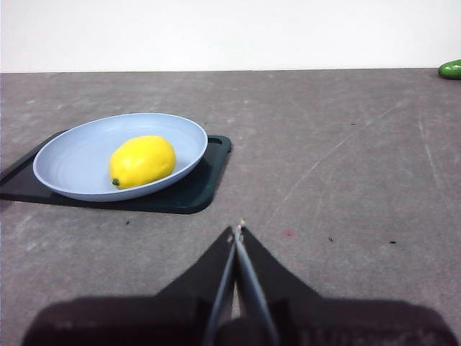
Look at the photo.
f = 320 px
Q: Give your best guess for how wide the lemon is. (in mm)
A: 68 mm.
